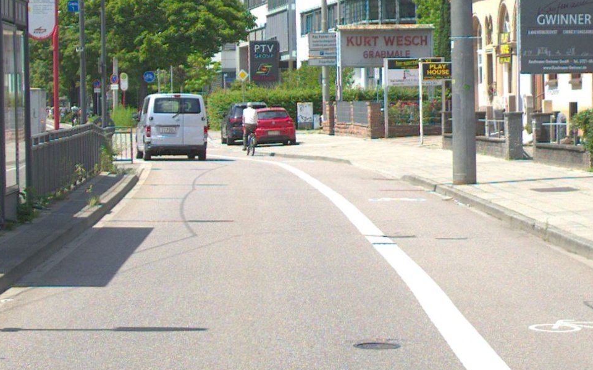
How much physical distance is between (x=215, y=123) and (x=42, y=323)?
141 ft

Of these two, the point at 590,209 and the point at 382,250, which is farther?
the point at 590,209

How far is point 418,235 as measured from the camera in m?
23.5

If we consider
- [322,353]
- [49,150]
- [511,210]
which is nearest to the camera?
[322,353]

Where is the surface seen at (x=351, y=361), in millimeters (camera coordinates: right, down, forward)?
(318, 1022, 12357)

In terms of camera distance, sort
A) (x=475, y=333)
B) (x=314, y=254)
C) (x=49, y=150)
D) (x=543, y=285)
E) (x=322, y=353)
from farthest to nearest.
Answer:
(x=49, y=150)
(x=314, y=254)
(x=543, y=285)
(x=475, y=333)
(x=322, y=353)

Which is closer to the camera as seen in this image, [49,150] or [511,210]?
[49,150]

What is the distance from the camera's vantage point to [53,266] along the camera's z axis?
18943mm

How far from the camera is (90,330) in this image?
45.4ft

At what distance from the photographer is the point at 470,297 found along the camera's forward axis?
1617cm

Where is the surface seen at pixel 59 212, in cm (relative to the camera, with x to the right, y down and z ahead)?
(-283, 32, 2531)

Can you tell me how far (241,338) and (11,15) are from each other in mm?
9942

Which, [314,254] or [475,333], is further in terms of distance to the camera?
[314,254]

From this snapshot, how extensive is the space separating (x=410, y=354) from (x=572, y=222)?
11.6 metres

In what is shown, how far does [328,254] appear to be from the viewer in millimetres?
20563

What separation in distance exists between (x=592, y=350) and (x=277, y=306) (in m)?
3.30

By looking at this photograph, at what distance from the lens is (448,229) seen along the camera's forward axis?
24795 mm

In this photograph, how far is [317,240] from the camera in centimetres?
2251

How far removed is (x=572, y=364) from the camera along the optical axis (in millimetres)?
12161

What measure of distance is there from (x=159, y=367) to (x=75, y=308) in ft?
10.5

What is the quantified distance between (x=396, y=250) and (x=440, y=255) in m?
0.66

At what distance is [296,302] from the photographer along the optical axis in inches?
618

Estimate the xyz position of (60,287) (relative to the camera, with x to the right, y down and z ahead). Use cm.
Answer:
(-187, 81, 1687)
